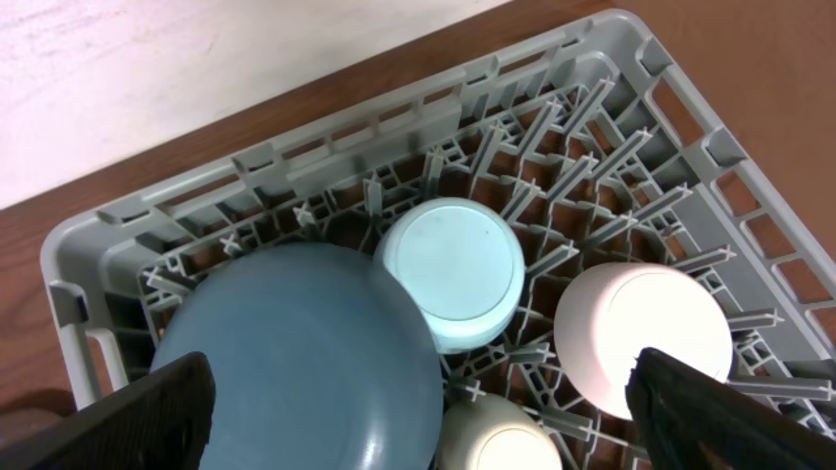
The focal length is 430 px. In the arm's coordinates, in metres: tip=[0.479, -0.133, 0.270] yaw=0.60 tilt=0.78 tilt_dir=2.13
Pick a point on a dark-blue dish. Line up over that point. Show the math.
Dark-blue dish: at (302, 367)
Going straight down, the gripper lands at: (402, 388)
Error right in the image ≈ -0.057 m
Error up in the image ≈ 0.011 m
Image right, in the arm's axes = (cos(yaw), sin(yaw)) = (cos(0.60), sin(0.60)) = (0.825, 0.565)
Image up, in the arm's axes = (-sin(yaw), cos(yaw)) = (-0.565, 0.825)
Move = error right × image right + error up × image up = -0.057 × (0.825, 0.565) + 0.011 × (-0.565, 0.825) = (-0.053, -0.023) m
Target = tip + move = (0.479, -0.133) + (-0.053, -0.023) = (0.426, -0.156) m
Distance to move = √((-0.053)² + (-0.023)²) = 0.058 m
Lined up to begin with (within 0.02 m)? 0.058 ≥ 0.02, so no
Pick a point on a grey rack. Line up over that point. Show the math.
Grey rack: at (327, 145)
Going straight down, the gripper lands at: (402, 388)
Error right in the image ≈ -0.063 m
Error up in the image ≈ 0.181 m
Image right, in the arm's axes = (cos(yaw), sin(yaw)) = (cos(0.60), sin(0.60)) = (0.825, 0.565)
Image up, in the arm's axes = (-sin(yaw), cos(yaw)) = (-0.565, 0.825)
Move = error right × image right + error up × image up = -0.063 × (0.825, 0.565) + 0.181 × (-0.565, 0.825) = (-0.154, 0.114) m
Target = tip + move = (0.479, -0.133) + (-0.154, 0.114) = (0.325, -0.019) m
Distance to move = √((-0.154)² + 0.114²) = 0.192 m
Lined up to begin with (within 0.02 m)? 0.192 ≥ 0.02, so no
